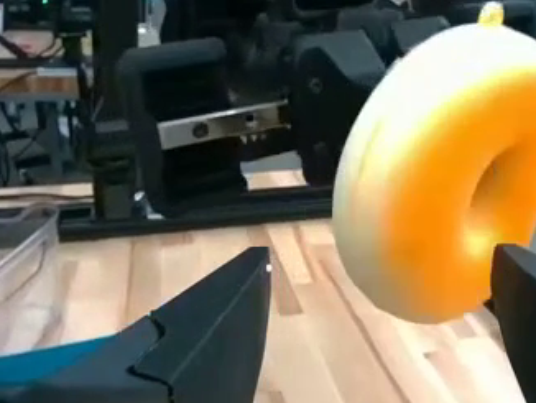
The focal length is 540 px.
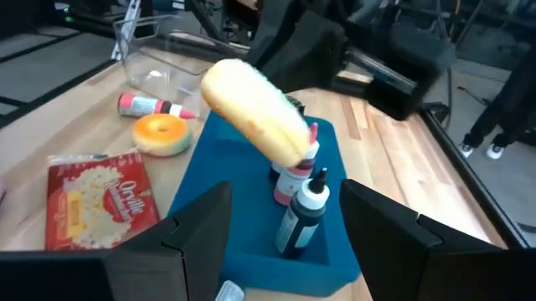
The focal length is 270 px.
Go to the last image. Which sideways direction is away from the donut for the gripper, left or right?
right
